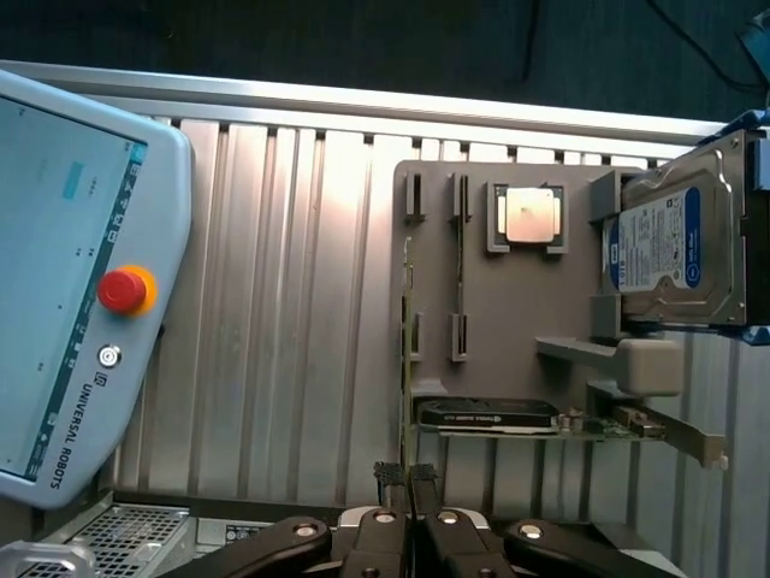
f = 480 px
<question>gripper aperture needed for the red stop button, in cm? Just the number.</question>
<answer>3.1</answer>
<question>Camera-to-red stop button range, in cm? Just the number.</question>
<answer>32.1</answer>
